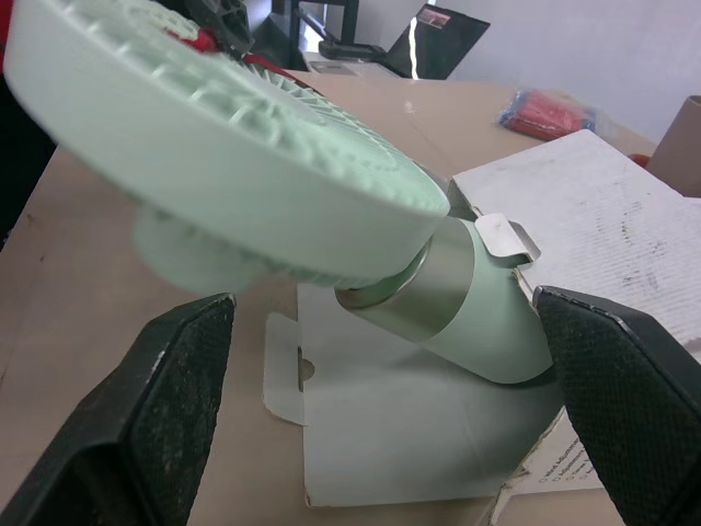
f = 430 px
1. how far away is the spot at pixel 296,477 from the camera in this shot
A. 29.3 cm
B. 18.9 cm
B.
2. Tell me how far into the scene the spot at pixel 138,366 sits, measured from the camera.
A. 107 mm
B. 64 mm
B.
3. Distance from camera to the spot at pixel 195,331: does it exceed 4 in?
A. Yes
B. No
B.
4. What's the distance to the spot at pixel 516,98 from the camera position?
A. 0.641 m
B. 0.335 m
A.
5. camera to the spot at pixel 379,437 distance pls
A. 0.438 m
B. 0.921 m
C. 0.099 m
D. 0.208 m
D.
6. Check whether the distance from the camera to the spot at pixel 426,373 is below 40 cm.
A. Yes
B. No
A.
